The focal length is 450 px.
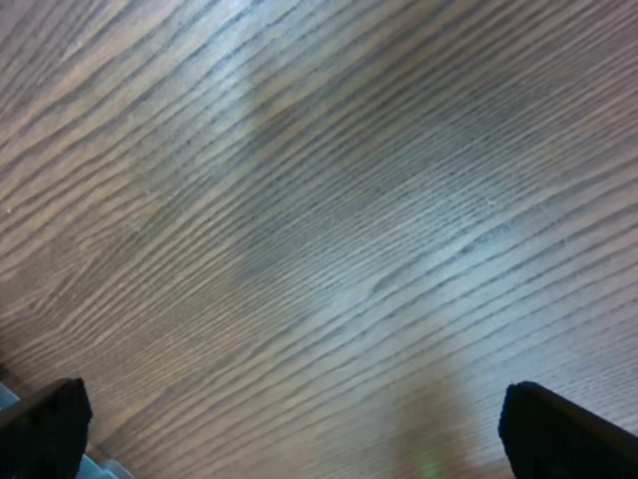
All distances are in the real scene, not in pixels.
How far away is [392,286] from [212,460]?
18.8cm

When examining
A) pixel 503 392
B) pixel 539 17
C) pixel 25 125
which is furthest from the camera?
pixel 503 392

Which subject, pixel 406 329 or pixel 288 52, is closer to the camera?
pixel 288 52

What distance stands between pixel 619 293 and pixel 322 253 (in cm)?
14.7

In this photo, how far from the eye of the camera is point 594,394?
25.9 cm

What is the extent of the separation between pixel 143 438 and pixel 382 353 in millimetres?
178

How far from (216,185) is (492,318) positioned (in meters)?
0.155

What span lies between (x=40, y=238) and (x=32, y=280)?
0.029 meters

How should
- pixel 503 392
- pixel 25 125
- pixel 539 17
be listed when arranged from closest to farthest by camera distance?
pixel 539 17 → pixel 25 125 → pixel 503 392

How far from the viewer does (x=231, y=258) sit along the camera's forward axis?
222mm

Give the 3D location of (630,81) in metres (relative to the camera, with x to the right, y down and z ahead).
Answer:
(0.119, -0.060, 0.177)

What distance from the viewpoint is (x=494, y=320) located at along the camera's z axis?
0.235 metres

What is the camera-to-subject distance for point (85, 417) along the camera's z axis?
9.4 cm

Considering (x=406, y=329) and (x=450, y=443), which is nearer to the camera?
(x=406, y=329)

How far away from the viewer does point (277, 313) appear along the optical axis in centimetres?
23.9

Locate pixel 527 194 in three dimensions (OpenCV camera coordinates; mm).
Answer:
(91, -20, 201)

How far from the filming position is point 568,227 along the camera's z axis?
0.208 m

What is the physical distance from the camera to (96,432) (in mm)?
297

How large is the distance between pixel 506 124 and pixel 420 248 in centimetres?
6.6

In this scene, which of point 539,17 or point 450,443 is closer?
point 539,17

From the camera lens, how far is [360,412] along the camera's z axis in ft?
0.900

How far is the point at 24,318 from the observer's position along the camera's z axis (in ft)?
0.815

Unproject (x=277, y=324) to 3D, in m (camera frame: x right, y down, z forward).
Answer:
(-0.023, 0.046, 0.243)
